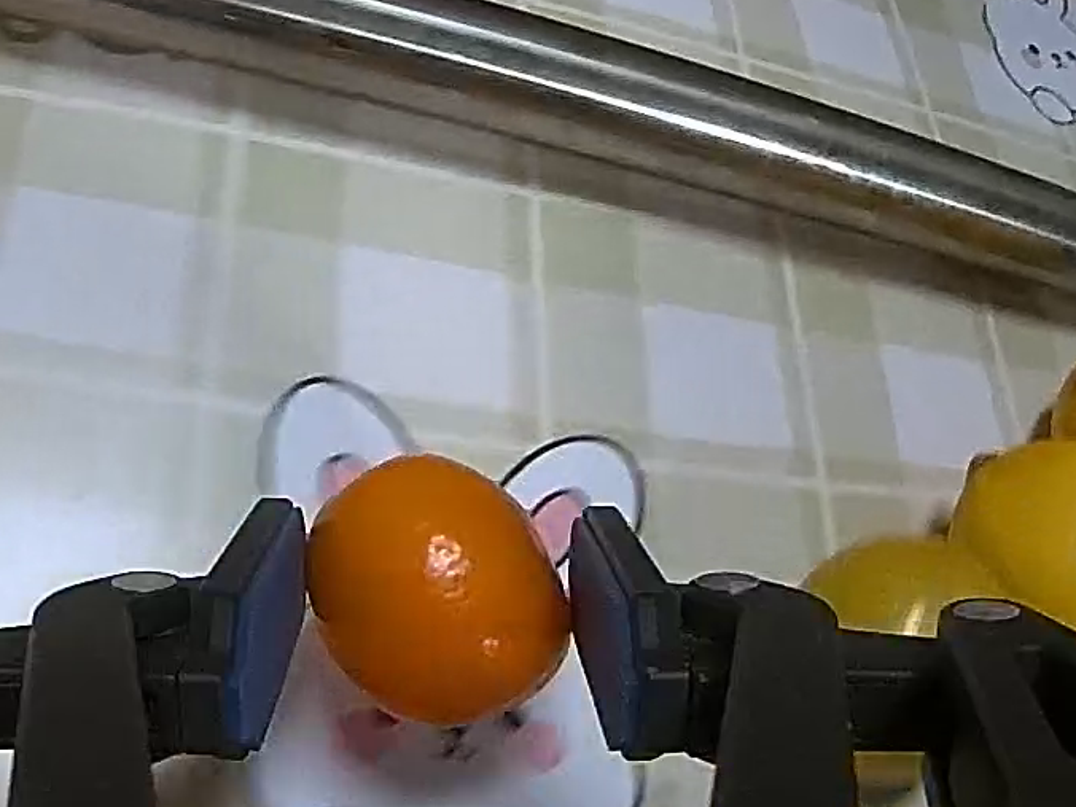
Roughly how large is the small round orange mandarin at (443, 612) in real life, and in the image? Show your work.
Real size ≈ 3.6 cm
Opposite edges: (366, 471), (496, 710)
Size in the image = √((496 - 366)² + (710 - 471)²) = 272 px
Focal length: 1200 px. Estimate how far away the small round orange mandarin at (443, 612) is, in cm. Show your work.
Depth = focal length · real size / size in the image = 1200 · 3.6 / 272 = 15.9 cm
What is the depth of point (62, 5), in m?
0.234
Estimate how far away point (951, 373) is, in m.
0.278
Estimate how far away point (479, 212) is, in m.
0.256
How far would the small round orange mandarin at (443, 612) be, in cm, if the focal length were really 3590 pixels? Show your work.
Depth = focal length · real size / size in the image = 3590 · 3.6 / 272 = 47.5 cm
